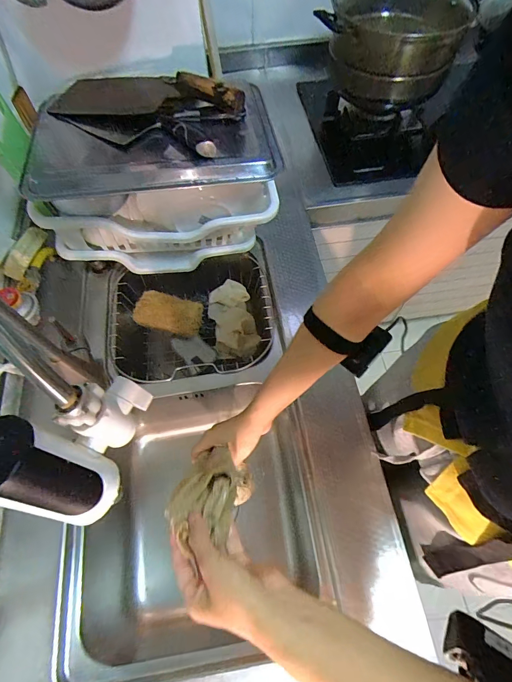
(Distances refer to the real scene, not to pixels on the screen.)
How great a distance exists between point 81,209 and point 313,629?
65.6 cm

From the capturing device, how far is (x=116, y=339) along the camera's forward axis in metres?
0.719

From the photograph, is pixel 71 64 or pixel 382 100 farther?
pixel 382 100

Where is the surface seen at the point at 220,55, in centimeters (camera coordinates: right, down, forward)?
(-9.6, -77.2, 94.6)

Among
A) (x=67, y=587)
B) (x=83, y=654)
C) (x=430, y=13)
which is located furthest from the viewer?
(x=430, y=13)

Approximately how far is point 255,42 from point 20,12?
698mm

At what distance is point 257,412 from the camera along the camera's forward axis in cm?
47.9

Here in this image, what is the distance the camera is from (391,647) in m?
0.259

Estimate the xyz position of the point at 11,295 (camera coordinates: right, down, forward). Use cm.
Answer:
(-40.2, -7.5, 57.5)

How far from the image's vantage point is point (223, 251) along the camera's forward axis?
729mm

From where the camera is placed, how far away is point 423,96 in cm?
83.7

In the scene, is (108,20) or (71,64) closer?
(108,20)

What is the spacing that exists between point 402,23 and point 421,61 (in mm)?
115

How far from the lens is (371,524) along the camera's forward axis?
618 millimetres

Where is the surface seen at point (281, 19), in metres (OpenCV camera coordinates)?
(0.072, -0.923, 1.004)

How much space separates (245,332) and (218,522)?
0.441 meters

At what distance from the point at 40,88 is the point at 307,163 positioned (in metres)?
0.606

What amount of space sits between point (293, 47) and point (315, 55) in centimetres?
6.8

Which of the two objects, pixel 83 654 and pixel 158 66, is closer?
pixel 83 654

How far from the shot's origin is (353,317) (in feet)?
1.314

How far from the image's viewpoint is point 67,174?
0.528m

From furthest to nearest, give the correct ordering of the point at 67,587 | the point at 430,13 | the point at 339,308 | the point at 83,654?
the point at 430,13, the point at 67,587, the point at 83,654, the point at 339,308

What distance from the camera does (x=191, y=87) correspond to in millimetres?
565
